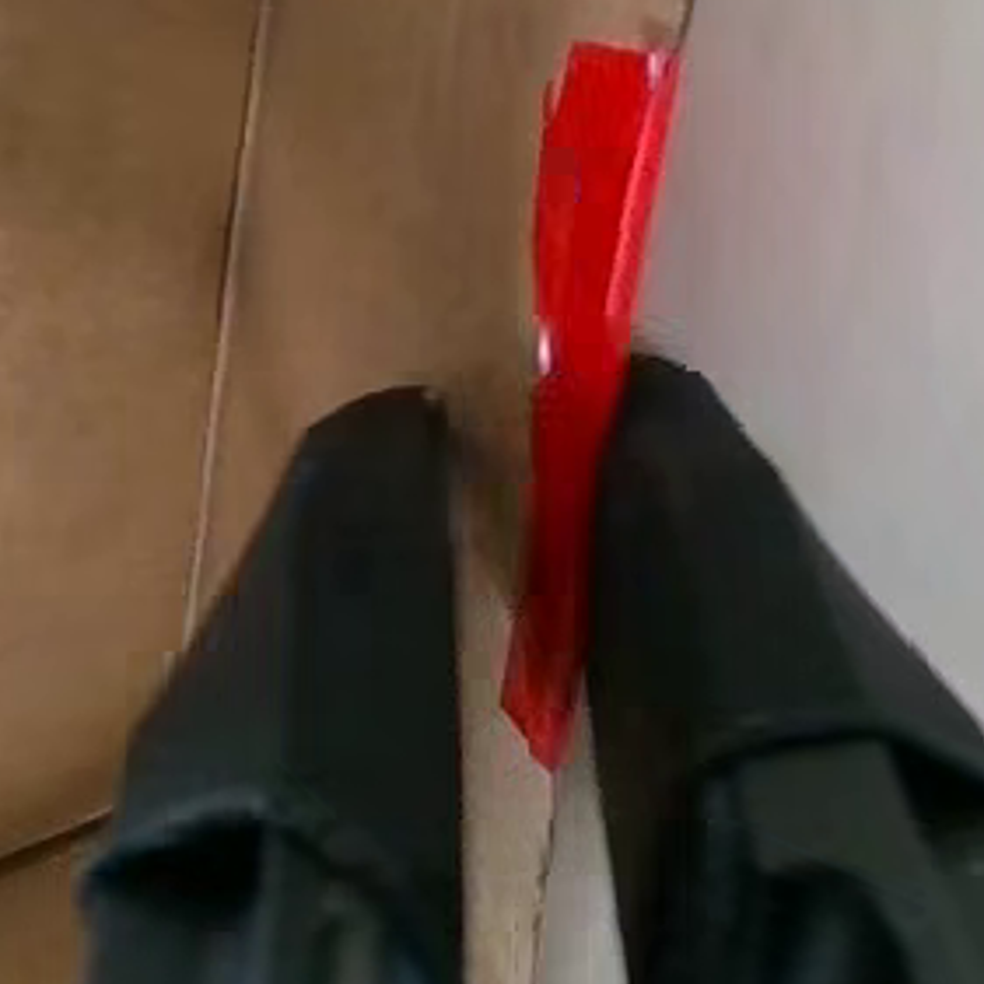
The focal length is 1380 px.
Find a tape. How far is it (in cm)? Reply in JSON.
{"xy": [586, 299], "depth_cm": 8.3}
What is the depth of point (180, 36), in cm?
11.2
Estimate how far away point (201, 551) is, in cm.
13.8
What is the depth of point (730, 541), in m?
0.072
